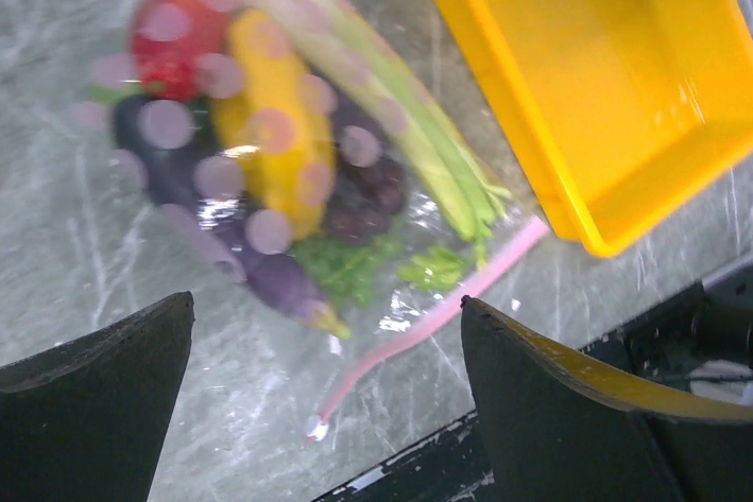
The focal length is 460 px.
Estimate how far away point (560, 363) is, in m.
0.090
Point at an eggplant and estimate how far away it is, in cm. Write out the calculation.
Location: (188, 177)
Endpoints: (120, 100), (331, 334)
Size in the image = √((331 - 120)² + (334 - 100)²) = 315 px
True size ≈ 19.2 cm
Distance from the camera = focal length × true size / size in the image = 460 × 19.2 / 315 = 28.0 cm
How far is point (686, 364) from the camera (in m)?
0.478
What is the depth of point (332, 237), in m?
0.324
